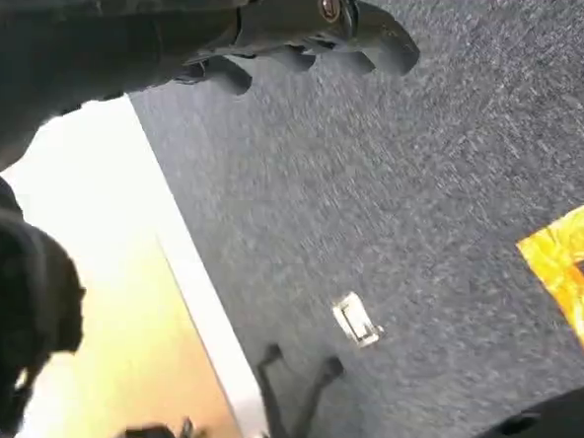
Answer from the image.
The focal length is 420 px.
Q: The spot at column 489, row 183 or the spot at column 292, row 315: which one is farther away from the camera?
A: spot at column 292, row 315
Q: Along the viewing direction, how far away is the spot at column 195, row 182? (in meters) Digits only.
A: 0.842
Q: Give me the depth of the spot at column 273, row 88. (in meters) Digits only.
A: 0.600
